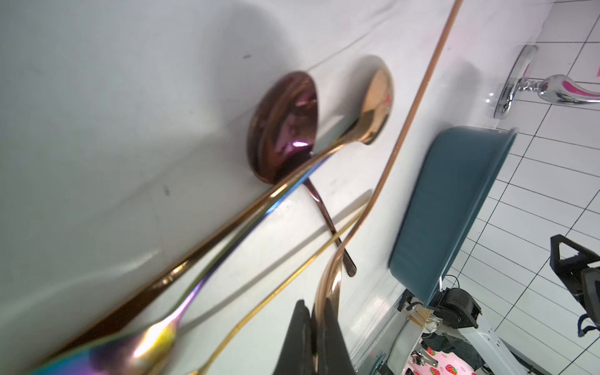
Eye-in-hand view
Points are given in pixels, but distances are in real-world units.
[INFO] distance pixel 294,24 to pixel 205,246: 8 cm
[INFO] pixel 417,45 distance from lens: 13 cm
[INFO] pixel 417,45–pixel 554,208 distance: 80 cm
[INFO] camera proximity pixel 554,208 vs pixel 242,67: Pixel 242,67
[INFO] far object pixel 282,181 vs pixel 233,324: Pixel 233,324
[INFO] pixel 205,246 distance from viewpoint: 8 cm
